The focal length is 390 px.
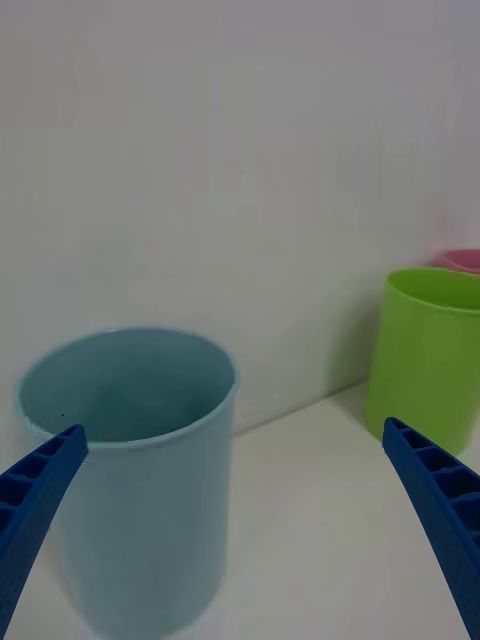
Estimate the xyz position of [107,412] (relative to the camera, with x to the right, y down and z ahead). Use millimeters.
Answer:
(-128, 89, 384)

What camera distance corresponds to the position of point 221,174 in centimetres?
40.8

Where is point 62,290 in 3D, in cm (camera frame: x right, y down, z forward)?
(-16.6, -3.0, 37.0)

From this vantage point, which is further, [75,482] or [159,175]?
[159,175]

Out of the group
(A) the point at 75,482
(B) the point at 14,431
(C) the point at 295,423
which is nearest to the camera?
(A) the point at 75,482

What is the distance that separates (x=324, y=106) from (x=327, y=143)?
40 mm

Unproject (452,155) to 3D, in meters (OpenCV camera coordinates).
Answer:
(0.320, -0.250, 0.584)

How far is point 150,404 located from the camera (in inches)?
15.73

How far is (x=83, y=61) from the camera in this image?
31.4 centimetres

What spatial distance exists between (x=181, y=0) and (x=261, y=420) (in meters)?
0.499

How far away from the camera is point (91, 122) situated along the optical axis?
1.089 ft

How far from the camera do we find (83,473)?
0.244 meters

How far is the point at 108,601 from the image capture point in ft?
1.002

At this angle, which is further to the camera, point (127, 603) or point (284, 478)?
point (284, 478)

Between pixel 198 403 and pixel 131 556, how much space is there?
14.1 centimetres

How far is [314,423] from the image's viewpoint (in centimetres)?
58.3

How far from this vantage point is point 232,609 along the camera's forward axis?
1.156 feet

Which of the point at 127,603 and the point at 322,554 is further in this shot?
the point at 322,554

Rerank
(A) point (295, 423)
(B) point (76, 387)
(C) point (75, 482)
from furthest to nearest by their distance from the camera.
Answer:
1. (A) point (295, 423)
2. (B) point (76, 387)
3. (C) point (75, 482)

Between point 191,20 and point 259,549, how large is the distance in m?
0.510

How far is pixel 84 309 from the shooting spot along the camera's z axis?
388 millimetres

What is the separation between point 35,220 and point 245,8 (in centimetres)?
27.6

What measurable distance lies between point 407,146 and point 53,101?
1.440 ft
